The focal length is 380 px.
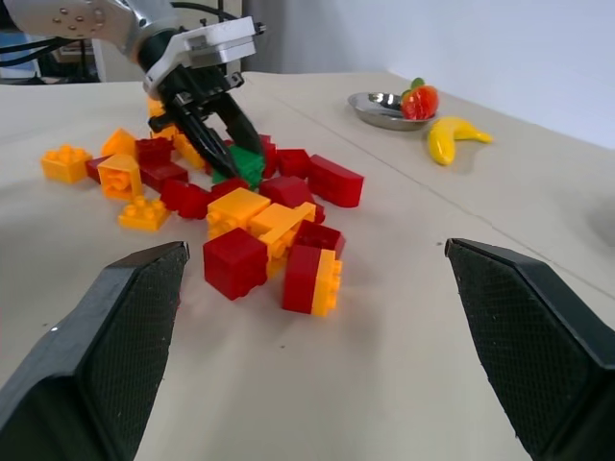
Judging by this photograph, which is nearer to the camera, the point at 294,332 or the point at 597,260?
the point at 294,332

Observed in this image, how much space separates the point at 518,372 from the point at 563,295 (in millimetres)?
17

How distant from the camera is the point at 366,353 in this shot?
0.714ft

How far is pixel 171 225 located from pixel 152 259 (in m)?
0.232

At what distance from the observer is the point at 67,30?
290 millimetres

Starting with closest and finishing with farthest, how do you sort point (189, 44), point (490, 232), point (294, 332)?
point (294, 332) → point (189, 44) → point (490, 232)

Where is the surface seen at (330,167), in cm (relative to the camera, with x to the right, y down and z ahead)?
(2.4, -5.5, 35.0)

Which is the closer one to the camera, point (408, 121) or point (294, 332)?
point (294, 332)

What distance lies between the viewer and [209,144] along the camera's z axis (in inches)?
12.42

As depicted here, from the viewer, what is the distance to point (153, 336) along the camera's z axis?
0.256ft

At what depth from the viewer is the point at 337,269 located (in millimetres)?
240

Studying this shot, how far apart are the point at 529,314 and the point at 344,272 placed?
0.683 ft

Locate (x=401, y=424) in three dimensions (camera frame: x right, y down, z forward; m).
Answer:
(0.047, 0.095, 0.182)

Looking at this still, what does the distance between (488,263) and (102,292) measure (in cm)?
7.8

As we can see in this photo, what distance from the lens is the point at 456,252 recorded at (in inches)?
3.85

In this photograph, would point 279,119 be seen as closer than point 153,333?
No

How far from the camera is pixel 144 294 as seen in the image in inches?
2.95

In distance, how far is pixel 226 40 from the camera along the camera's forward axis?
0.275 metres

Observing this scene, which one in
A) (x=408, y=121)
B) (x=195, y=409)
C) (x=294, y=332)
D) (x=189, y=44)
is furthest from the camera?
(x=408, y=121)

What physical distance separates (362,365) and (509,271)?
0.151 metres

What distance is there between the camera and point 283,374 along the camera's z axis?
202 millimetres

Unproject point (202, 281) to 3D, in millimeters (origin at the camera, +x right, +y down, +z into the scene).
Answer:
(-68, 36, 253)

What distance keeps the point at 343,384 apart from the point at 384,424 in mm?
28
